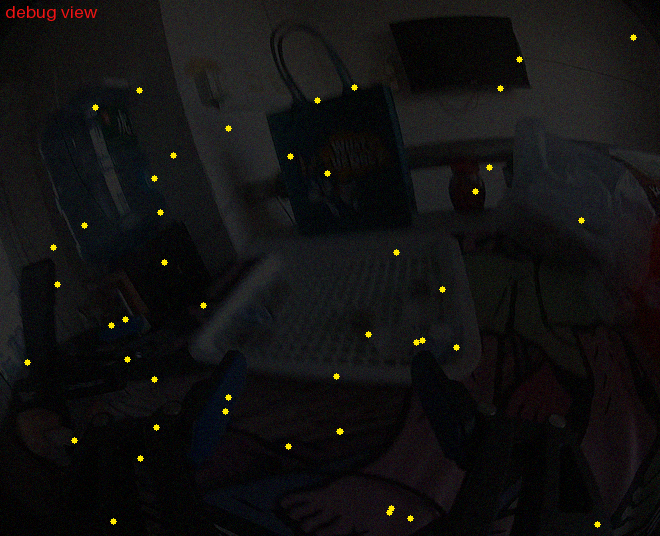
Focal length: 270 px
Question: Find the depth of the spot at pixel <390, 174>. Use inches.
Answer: approx. 19.4in

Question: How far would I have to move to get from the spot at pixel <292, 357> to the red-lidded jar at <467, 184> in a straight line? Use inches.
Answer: approx. 18.3in

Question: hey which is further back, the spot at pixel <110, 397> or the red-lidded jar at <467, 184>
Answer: the red-lidded jar at <467, 184>

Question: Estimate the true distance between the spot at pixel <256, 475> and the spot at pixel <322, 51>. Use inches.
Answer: approx. 73.0in

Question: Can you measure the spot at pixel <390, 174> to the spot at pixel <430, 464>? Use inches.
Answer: approx. 18.7in

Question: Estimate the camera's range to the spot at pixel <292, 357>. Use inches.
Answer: approx. 10.8in

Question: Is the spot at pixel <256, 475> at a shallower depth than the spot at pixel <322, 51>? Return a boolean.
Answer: true

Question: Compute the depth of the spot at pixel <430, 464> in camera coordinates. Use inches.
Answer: approx. 5.9in

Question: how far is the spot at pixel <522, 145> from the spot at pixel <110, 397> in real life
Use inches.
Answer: approx. 29.2in

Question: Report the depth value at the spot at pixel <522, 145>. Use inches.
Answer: approx. 11.9in

